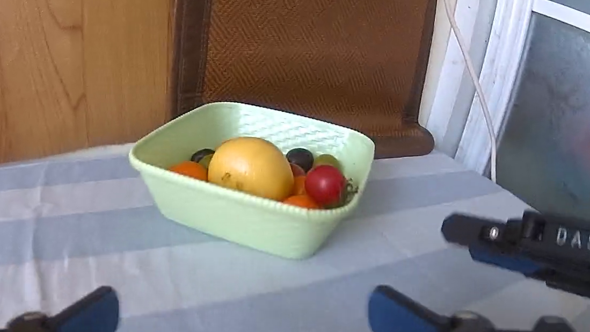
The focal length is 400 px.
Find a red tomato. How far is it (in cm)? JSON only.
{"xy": [323, 182], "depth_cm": 25.8}
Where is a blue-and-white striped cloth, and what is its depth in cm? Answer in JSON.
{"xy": [219, 320], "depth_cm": 22.2}
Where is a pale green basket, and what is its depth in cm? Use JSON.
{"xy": [252, 221], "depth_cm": 26.2}
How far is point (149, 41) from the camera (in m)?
0.38
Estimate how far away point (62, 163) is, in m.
0.39
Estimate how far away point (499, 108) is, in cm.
49.2
